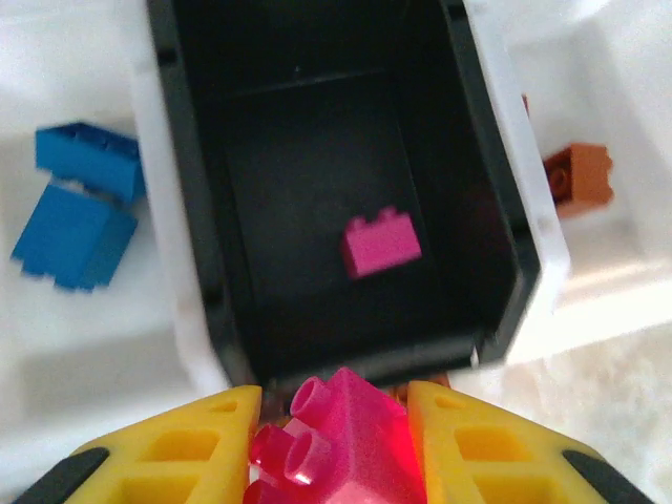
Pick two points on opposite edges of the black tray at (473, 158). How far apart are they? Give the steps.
Actual span ≈ 11.9 cm
Opposite edges: (185, 208), (504, 148)
Apparent span = sqrt((504 - 185)^2 + (208 - 148)^2) = 325 px
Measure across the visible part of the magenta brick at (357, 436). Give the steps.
Actual span ≈ 2.6 cm
Opposite edges: (256, 436), (412, 436)
Apparent span = 412 - 256 = 156 px
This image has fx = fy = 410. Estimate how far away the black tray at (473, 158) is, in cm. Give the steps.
Distance = focal length * actual span / apparent span = 410 * 11.9 / 325 = 15.0 cm
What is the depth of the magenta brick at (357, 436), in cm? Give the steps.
Distance = focal length * actual span / apparent span = 410 * 2.6 / 156 = 6.8 cm
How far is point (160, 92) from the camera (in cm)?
14.7
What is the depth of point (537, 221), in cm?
15.1
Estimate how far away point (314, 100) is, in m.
0.230
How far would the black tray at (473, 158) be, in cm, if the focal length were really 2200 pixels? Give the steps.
Distance = focal length * actual span / apparent span = 2200 * 11.9 / 325 = 80.6 cm
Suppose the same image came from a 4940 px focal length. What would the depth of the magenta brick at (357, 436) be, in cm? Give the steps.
Distance = focal length * actual span / apparent span = 4940 * 2.6 / 156 = 82.3 cm
